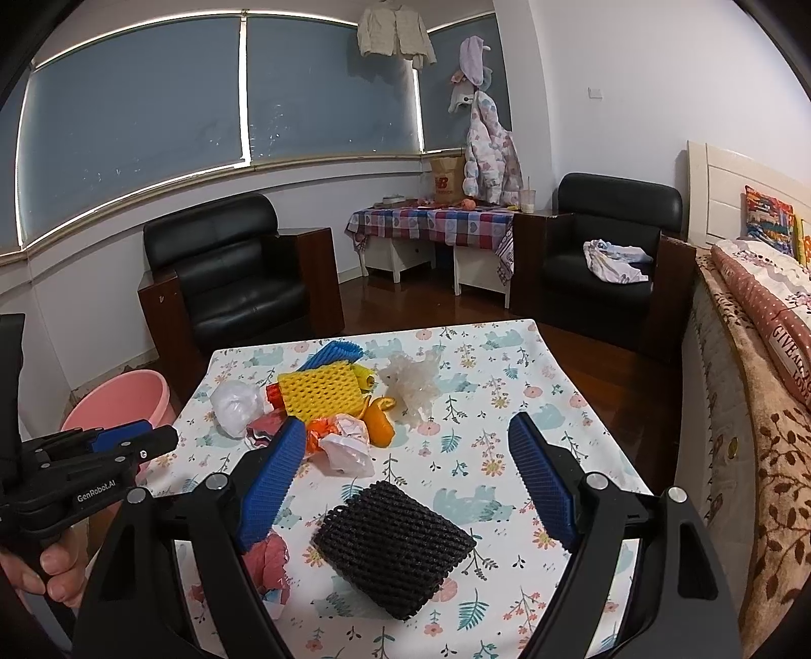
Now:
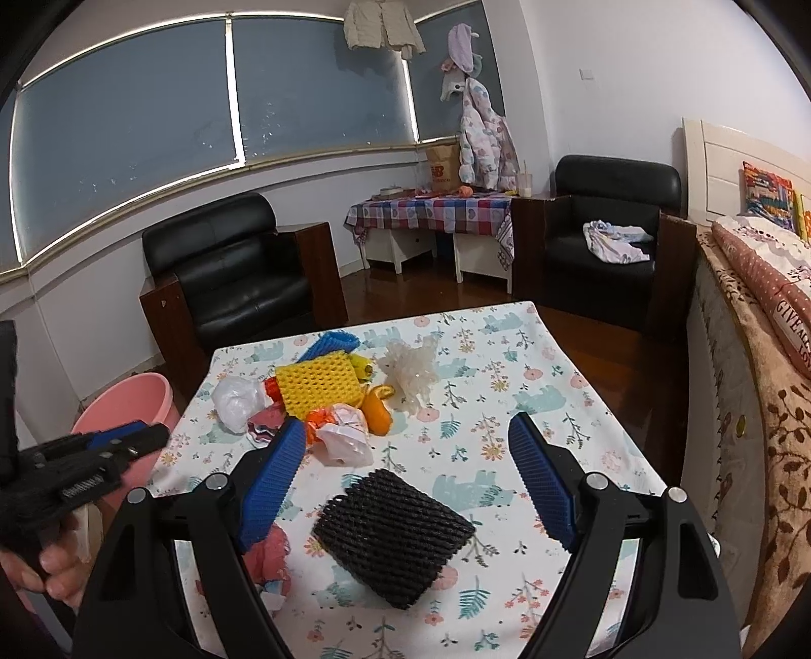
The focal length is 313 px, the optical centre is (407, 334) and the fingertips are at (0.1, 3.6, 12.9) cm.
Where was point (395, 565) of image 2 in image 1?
[394, 576]
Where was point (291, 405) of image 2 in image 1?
[293, 413]
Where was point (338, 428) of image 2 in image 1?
[341, 438]
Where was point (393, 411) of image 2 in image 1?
[394, 424]
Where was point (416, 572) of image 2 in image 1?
[414, 583]
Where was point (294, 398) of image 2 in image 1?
[296, 406]
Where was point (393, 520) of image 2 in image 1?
[393, 532]
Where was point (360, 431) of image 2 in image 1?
[362, 442]
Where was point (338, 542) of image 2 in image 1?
[339, 552]
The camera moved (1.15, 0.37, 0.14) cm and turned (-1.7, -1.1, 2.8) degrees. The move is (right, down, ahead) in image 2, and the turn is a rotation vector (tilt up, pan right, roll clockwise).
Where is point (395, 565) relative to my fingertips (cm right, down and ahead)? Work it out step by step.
Same point in image 1: (394, 576)
Lens distortion: too large to triangulate
Depth ≈ 15.7 cm
Right of the camera ≈ -0.8 cm
Down from the camera ≈ 14.5 cm
Offset = (right, down, depth) − fingertips = (-0.8, 14.5, 15.7) − (0.1, 3.6, 12.9) = (-0.9, 10.9, 2.8) cm
If I closed now, would that point be between the fingertips? no
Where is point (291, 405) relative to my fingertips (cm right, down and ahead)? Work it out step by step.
Same point in image 1: (293, 413)
Lens distortion: small
Without the rotation = (293, 413) rotated by (1.7, 1.1, -2.8) degrees = (304, 408)
Parallax in x = 304 − 291 = 13 px
Pixels from centre = 304 − 407 = -103 px
Depth = (focal length × move right − pixels from centre × move ahead) / parallax = (313 × 1.15 − (-103) × 0.14) / 13 = (359.95 − (-14.42)) / 13 = 374.37 / 13 = 28.8 cm
Right of the camera ≈ -11.4 cm
Down from the camera ≈ 7.0 cm
Offset = (right, down, depth) − fingertips = (-11.4, 7.0, 28.8) − (0.1, 3.6, 12.9) = (-11.5, 3.4, 15.9) cm
If I closed now, would that point be between the fingertips? no
